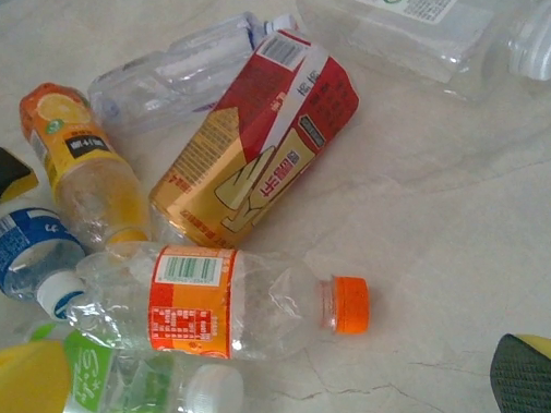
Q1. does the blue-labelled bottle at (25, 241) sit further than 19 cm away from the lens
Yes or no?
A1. Yes

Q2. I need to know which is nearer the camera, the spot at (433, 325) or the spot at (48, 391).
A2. The spot at (48, 391)

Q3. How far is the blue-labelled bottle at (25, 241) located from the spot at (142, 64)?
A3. About 15.9 cm

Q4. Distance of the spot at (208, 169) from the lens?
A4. About 25.1 cm

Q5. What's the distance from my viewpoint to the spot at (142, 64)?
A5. About 33.3 cm

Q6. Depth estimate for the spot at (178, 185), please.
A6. About 25.6 cm

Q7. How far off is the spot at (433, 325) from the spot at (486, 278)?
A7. About 3.7 cm

